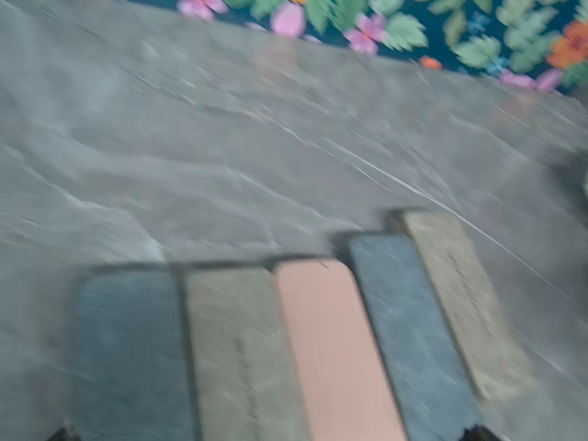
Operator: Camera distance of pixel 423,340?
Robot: 292 millimeters
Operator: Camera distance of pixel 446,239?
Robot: 361 millimeters
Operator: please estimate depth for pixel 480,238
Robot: 428 millimeters
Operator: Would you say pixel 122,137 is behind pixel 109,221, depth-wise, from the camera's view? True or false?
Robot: True
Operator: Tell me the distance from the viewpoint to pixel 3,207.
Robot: 273 millimeters
